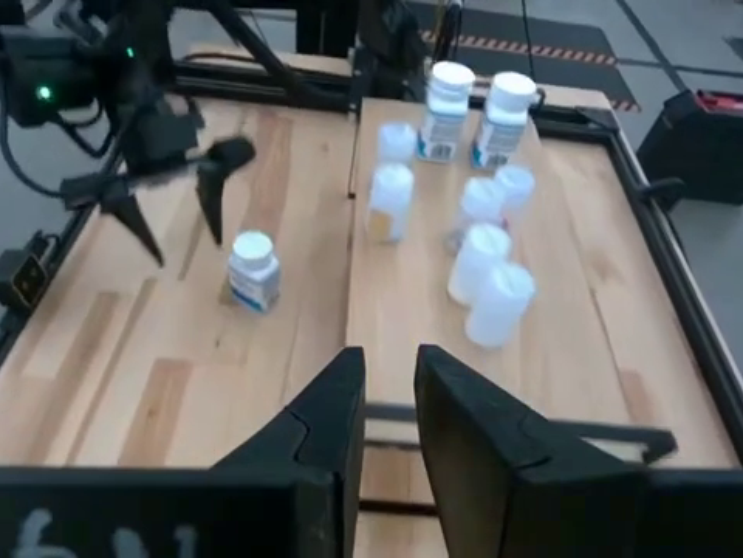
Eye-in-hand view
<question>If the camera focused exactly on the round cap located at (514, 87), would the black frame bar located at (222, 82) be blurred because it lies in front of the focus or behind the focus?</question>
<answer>Behind the focus</answer>
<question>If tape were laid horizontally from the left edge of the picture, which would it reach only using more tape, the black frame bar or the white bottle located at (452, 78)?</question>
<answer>The white bottle</answer>
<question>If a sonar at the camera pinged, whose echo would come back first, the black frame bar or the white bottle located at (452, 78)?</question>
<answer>The white bottle</answer>
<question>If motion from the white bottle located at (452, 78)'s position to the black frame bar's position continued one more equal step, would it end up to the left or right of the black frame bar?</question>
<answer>Left</answer>
